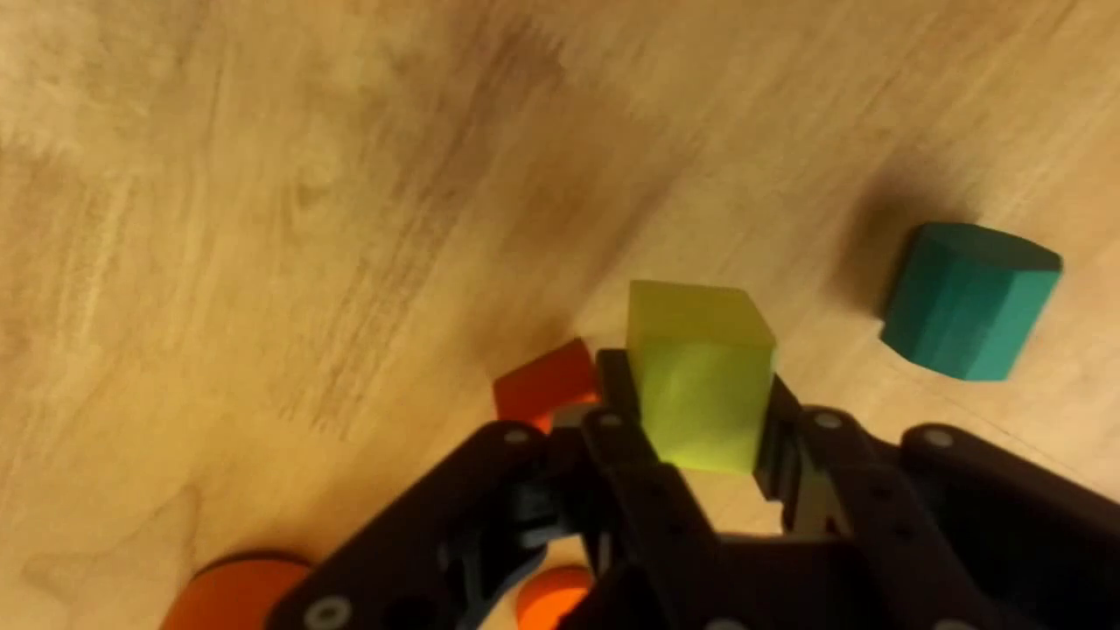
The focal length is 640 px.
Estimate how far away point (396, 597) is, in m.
0.083
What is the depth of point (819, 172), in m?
0.191
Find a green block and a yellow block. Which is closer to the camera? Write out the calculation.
Green block: at (971, 301), depth ≈ 18.6 cm
Yellow block: at (700, 386), depth ≈ 13.9 cm
Compare the depths: 13.9 < 18.6
Closer to the camera: yellow block
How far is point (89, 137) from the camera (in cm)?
15.0
